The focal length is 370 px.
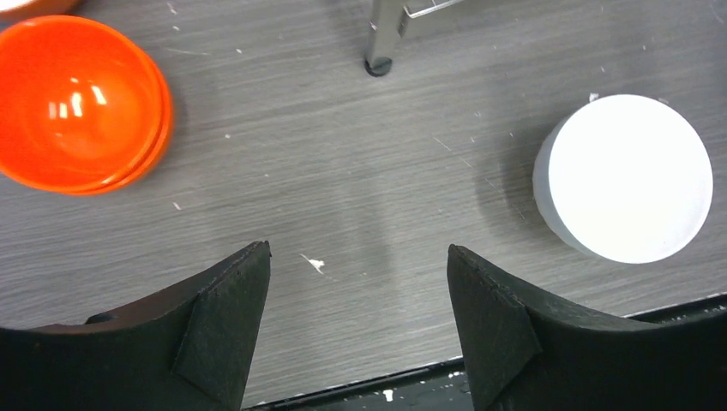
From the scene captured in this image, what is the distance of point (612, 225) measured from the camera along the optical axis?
24.9 cm

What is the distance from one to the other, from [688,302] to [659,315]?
0.088 feet

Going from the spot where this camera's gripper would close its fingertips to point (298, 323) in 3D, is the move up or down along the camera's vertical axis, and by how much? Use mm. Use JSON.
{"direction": "down", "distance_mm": 74}

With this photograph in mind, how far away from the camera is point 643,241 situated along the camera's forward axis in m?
0.248

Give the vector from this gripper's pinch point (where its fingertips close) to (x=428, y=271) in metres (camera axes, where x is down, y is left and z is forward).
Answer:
(0.034, -0.056, 0.154)

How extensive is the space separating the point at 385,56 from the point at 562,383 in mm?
272

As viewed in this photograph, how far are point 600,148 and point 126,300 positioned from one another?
1.213 ft

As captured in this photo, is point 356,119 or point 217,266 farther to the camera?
point 356,119

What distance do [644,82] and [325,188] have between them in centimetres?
29.6

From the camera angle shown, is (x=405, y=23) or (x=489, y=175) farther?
(x=489, y=175)

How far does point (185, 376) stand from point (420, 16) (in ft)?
0.797

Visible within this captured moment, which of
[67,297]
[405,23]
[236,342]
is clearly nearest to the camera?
[236,342]

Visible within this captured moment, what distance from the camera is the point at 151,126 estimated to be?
0.784ft

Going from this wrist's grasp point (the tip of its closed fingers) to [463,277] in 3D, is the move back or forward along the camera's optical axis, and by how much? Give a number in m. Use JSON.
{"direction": "back", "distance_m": 0.025}

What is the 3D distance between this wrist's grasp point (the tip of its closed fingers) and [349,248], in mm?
153

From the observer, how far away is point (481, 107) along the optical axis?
31.4cm

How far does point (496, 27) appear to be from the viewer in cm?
32.0

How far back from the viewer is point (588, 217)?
0.248 m

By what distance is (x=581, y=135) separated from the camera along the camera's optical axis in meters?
0.250

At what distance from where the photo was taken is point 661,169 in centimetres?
25.4

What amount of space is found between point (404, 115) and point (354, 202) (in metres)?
0.085

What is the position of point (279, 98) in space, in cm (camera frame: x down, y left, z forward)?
(-9.0, 7.0, 30.6)

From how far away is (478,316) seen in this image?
0.108m

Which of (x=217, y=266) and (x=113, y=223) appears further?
(x=113, y=223)

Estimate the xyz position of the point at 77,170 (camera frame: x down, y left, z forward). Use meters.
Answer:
(-0.025, 0.192, 0.246)

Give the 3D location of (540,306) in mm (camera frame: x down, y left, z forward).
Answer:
(22, -39, 81)

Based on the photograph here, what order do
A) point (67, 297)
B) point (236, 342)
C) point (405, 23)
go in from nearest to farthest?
point (236, 342)
point (405, 23)
point (67, 297)
